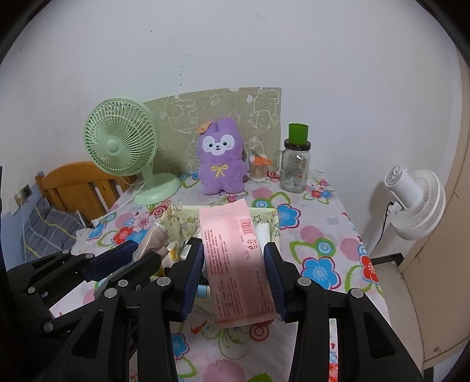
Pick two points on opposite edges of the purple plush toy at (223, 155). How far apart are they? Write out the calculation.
Actual span ≈ 12.0 cm
Edge pixels: (199, 158), (242, 154)
Apparent span = √((242 − 199)² + (158 − 154)²) = 43 px
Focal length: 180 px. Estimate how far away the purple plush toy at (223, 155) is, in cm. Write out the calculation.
Distance from the camera = focal length × actual span ÷ apparent span = 180 × 12.0 ÷ 43 = 50.2 cm
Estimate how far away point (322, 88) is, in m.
0.42
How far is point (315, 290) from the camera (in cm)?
6.8
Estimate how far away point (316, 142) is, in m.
0.53
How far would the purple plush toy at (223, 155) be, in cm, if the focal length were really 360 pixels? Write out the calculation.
Distance from the camera = focal length × actual span ÷ apparent span = 360 × 12.0 ÷ 43 = 100.5 cm
